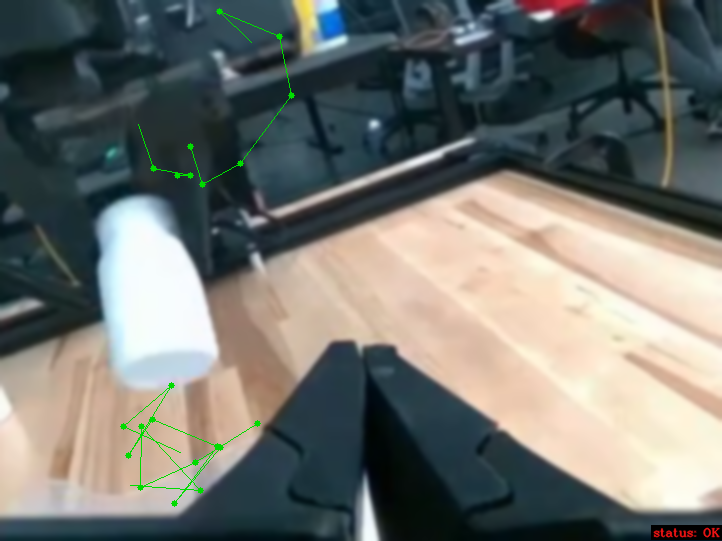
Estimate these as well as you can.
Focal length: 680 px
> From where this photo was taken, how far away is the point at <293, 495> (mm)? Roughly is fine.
About 61 mm.
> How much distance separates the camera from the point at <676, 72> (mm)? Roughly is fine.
Estimated at 3108 mm.
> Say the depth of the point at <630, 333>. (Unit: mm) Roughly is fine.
Its depth is about 436 mm.
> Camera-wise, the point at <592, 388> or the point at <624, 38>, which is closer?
The point at <592, 388> is nearer the lens.
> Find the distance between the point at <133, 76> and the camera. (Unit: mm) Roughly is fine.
It's about 252 mm away.
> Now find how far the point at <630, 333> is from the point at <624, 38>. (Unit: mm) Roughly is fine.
Roughly 2876 mm in a straight line.
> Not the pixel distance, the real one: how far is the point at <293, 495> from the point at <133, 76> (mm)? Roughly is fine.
Straight line: 227 mm.
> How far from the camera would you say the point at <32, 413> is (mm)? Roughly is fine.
576 mm from the camera.
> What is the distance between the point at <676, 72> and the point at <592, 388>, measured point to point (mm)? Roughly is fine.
That's roughly 3138 mm.
